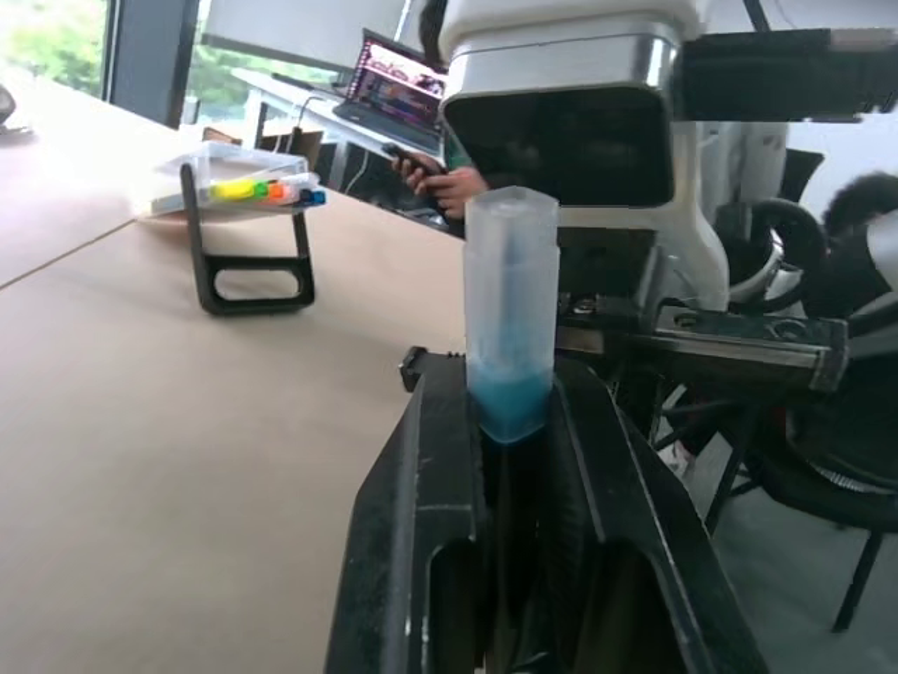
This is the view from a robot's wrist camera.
Query: How far should the jaws open to grab the blue-capped pen near (508, 316) (cm)?
Result: 1.2 centimetres
Query: Please tell me how long the blue-capped pen near (508, 316) is. Measure in cm.
Result: 3.3 centimetres
Query: Estimate the distance from the camera to the blue-capped pen near (508, 316). Measure in cm.
Result: 7.0 centimetres
